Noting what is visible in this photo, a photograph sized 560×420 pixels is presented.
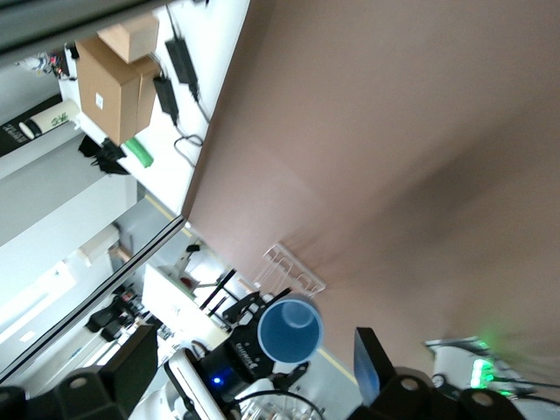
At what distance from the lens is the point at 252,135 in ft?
2.919

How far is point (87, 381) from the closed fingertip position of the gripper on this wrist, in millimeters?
77

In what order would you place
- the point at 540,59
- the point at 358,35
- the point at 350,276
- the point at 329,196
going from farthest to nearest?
the point at 350,276 > the point at 329,196 > the point at 358,35 > the point at 540,59

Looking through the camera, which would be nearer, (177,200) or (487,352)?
(487,352)

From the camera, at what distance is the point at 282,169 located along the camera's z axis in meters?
0.909

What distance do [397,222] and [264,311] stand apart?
0.495 m

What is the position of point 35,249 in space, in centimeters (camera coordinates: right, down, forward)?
(-194.3, 30.3, 264.0)

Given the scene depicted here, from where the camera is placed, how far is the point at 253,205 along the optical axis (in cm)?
110.7

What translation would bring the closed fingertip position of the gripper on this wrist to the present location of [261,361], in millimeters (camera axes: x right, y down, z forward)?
(-17, 137, 277)

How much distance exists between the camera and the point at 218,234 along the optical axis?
1418 mm

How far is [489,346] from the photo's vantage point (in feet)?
2.904

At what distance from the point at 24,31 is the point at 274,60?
0.468 metres

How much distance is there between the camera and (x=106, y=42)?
0.846 metres

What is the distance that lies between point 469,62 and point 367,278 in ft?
2.166

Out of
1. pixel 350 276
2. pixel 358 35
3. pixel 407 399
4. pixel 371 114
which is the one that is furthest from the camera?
pixel 350 276

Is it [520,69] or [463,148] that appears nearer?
[520,69]

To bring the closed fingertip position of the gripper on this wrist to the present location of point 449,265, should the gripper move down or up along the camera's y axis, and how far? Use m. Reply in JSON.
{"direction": "down", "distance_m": 0.066}

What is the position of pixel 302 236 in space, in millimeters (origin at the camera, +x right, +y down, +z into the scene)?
(63, 79, 1061)

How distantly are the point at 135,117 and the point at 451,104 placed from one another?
884mm

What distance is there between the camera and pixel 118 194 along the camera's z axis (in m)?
3.126

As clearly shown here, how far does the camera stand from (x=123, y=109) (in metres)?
0.961

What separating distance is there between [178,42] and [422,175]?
636mm

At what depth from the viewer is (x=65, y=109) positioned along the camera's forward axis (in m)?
1.404

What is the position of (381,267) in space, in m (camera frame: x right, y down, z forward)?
(0.275, 0.154, 0.932)

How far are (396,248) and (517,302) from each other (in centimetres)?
27.8

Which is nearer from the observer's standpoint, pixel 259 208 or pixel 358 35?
pixel 358 35

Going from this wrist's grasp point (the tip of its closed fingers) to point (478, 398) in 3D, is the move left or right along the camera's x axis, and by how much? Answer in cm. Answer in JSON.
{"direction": "right", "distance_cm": 6.7}
